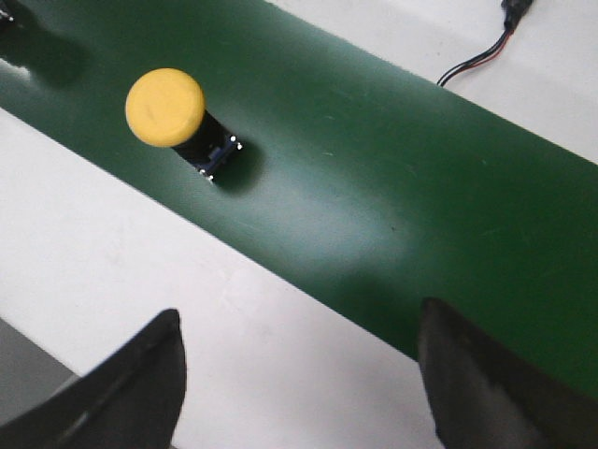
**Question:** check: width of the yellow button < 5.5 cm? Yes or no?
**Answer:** yes

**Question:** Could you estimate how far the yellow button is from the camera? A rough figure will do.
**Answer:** Its depth is about 19 cm.

